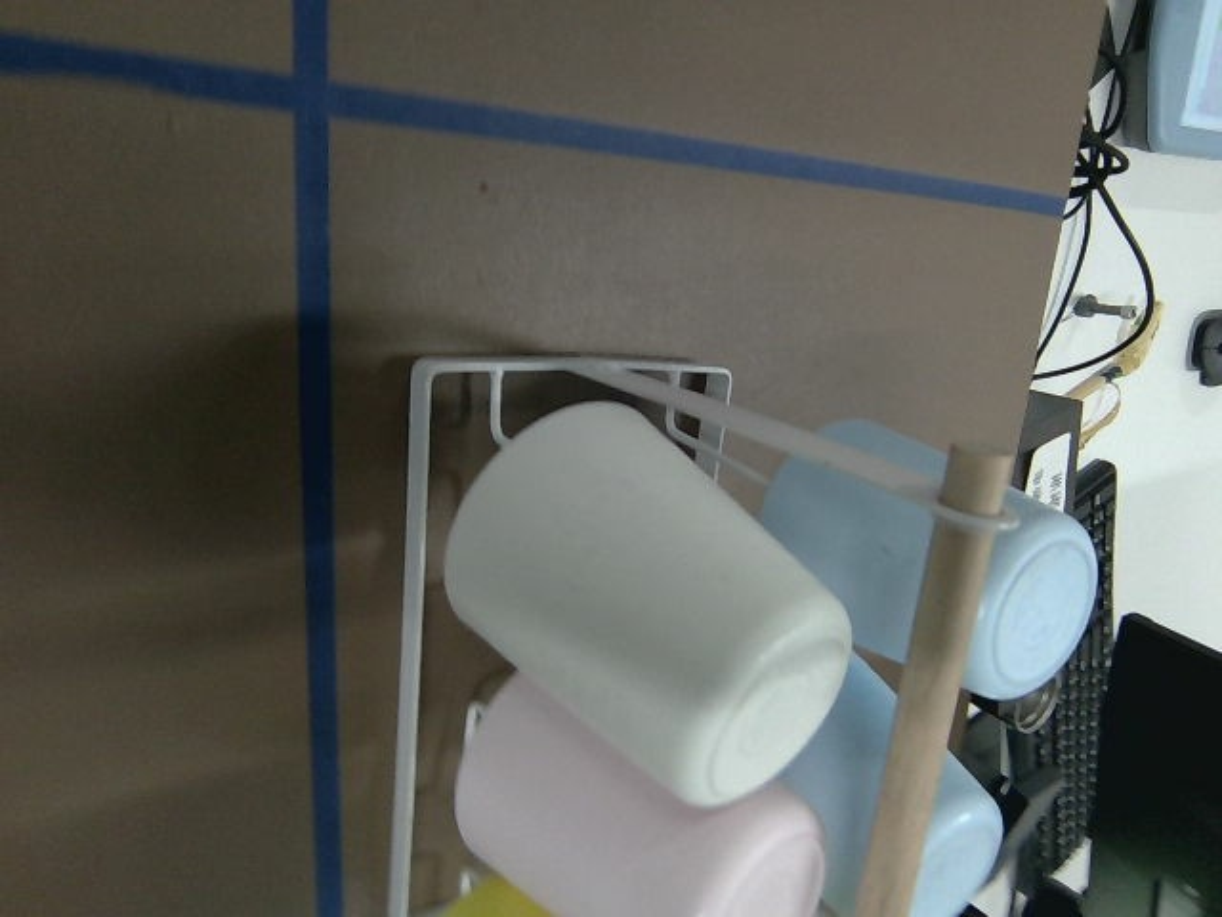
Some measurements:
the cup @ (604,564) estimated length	10 cm
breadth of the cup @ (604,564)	6 cm
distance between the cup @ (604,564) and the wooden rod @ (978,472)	9 cm
